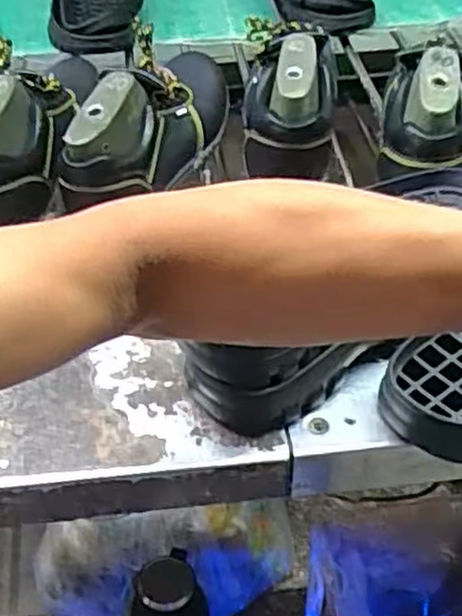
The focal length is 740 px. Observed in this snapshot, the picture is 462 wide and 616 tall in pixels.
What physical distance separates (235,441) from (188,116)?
37.4 cm

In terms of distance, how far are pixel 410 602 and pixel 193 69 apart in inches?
29.83

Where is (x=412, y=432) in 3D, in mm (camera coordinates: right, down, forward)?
(115, 79, 469)

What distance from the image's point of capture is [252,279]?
33.6 centimetres

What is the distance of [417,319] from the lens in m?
0.348

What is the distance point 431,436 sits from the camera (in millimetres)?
466

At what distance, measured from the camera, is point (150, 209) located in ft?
1.128

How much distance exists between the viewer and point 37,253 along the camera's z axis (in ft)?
0.995

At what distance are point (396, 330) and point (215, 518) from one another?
71.0 cm

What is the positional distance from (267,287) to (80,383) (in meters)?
0.218

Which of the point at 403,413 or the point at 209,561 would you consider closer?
the point at 403,413

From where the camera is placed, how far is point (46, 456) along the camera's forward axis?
0.471m

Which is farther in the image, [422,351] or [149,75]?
[149,75]

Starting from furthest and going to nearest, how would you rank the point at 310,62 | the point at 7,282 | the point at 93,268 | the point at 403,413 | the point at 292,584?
1. the point at 292,584
2. the point at 310,62
3. the point at 403,413
4. the point at 93,268
5. the point at 7,282

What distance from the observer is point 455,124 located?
2.074ft

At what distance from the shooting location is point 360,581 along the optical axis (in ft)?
2.626

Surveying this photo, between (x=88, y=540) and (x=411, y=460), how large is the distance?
0.608 metres

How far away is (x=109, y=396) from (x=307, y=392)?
0.135 m

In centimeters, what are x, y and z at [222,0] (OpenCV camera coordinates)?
(-1.4, -44.9, 110.5)

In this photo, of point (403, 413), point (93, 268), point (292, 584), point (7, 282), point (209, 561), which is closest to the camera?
point (7, 282)

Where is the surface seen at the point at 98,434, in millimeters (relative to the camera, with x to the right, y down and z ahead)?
(-88, 84, 483)

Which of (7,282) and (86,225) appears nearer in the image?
(7,282)

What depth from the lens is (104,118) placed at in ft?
2.052
